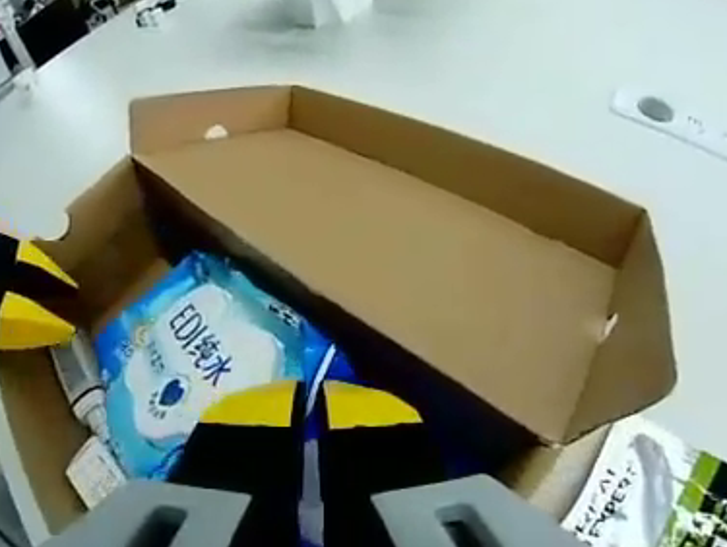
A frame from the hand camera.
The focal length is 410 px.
the depth at the surface at x=113, y=449 in m? Leave out the unit.
=> 0.155
Can you estimate how far the surface at x=384, y=253 is from the surface at x=64, y=288 in m? Leave out the unit.
=> 0.194
Estimate how far from the lens the surface at x=528, y=330 is. Answer in m. Leave out the unit.
=> 0.152
So how far away from us is the surface at x=64, y=288 in this picture in m? Leave out the unit.
=> 0.204
Guess how far the surface at x=501, y=161 is from the lens. Answer in m. Leave out the unit.
=> 0.237
Would you say the surface at x=505, y=375 lies more than 0.2 metres from where the camera is? Reply YES or NO.
=> NO.
